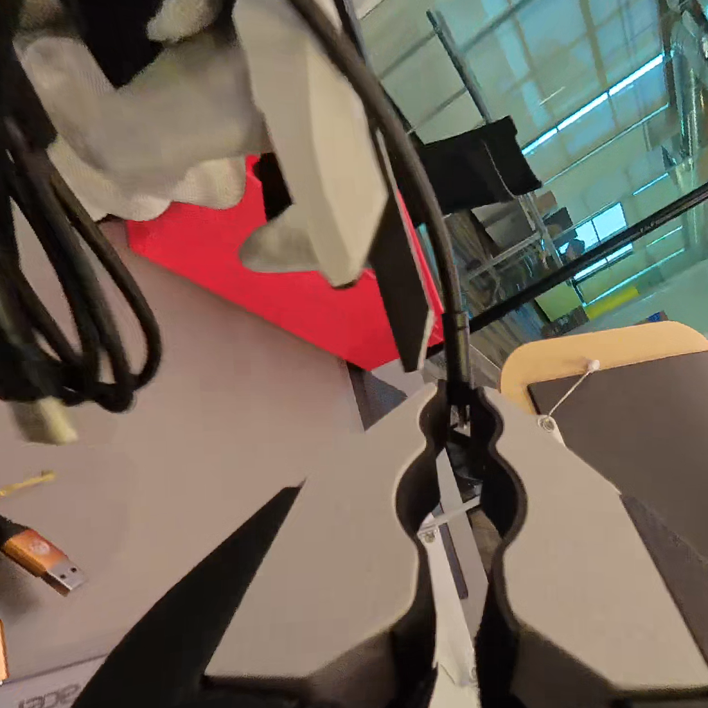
As for the spot at [232, 135] and the spot at [400, 53], the farther away is the spot at [400, 53].
As the crow flies, the spot at [17, 253] to the spot at [648, 428] is 39 centimetres.
Relative to the camera, the spot at [380, 43] sits at a depth of 519 centimetres.
